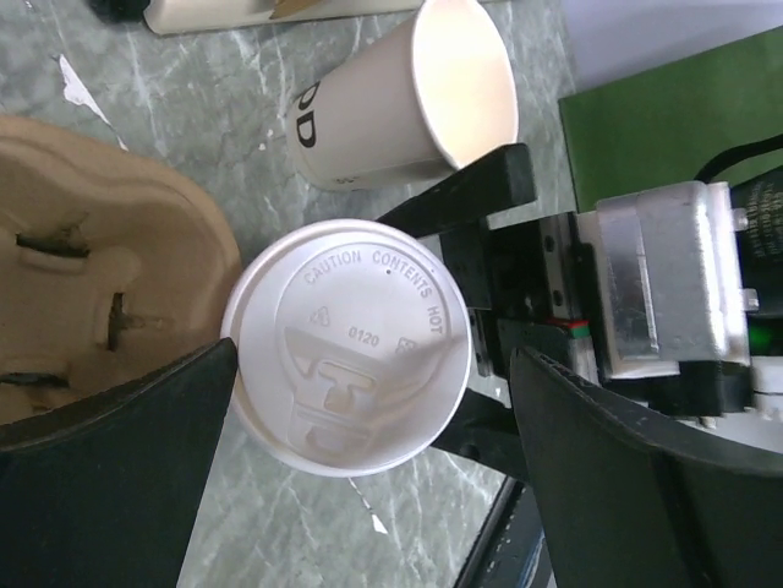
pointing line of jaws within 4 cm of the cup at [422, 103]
yep
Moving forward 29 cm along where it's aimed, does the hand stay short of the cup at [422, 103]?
nope
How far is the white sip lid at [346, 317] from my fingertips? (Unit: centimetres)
approximately 1.9 cm
